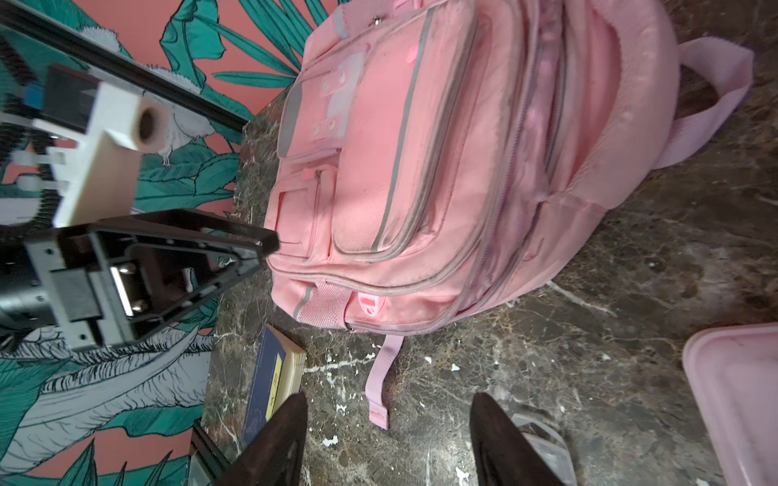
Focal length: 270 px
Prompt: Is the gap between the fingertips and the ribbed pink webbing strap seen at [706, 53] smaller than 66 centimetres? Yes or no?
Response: yes

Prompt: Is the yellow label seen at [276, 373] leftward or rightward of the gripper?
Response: In this image, the yellow label seen at [276, 373] sits on the gripper's left.

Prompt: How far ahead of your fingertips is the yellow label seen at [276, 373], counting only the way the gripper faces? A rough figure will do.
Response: The yellow label seen at [276, 373] lies ahead of the gripper tips, along the gripper axis, by 9 inches.

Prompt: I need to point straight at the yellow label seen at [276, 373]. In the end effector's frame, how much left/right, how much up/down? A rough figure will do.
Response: The sideways and vertical offset from the gripper's axis to the yellow label seen at [276, 373] is 6 inches left and 10 inches down.

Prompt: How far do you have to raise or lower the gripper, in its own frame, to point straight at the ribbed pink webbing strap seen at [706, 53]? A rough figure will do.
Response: For the arm to point straight at the ribbed pink webbing strap seen at [706, 53], its up/down shift in the gripper frame is 5 inches up.

